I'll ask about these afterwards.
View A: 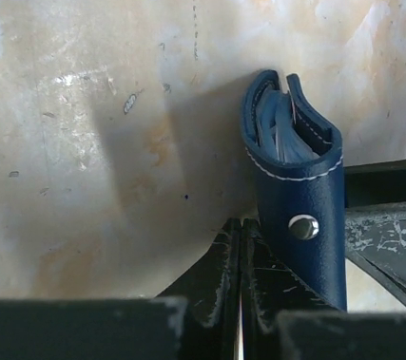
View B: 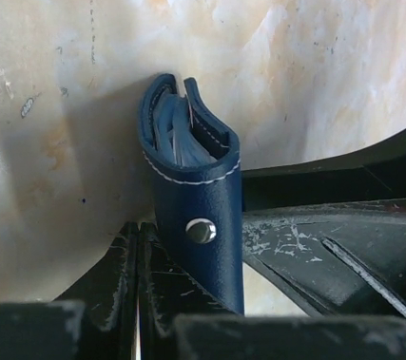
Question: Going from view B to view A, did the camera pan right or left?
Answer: left

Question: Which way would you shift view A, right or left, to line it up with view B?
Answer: left

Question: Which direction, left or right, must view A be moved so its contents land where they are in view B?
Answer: left

